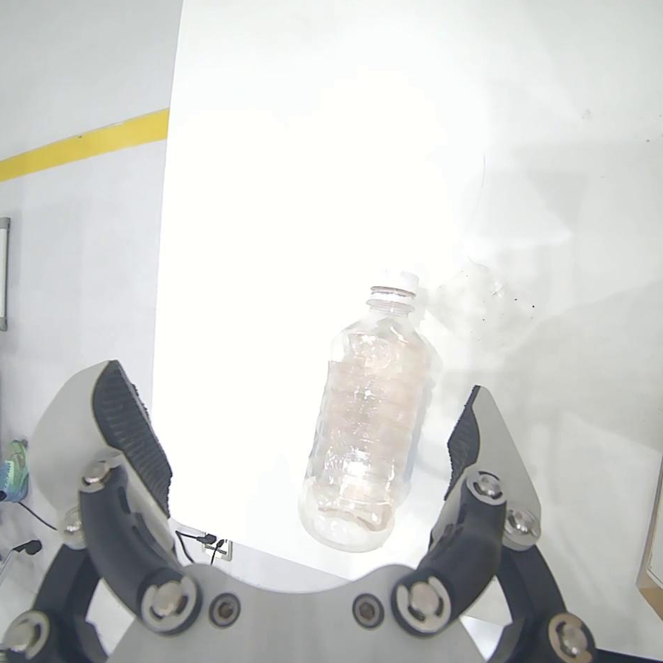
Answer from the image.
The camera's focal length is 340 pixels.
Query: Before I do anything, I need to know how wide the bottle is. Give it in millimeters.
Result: It's about 63 mm across.
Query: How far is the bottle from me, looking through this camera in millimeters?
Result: Around 216 mm.
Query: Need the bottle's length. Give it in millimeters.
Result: Maybe 180 mm.
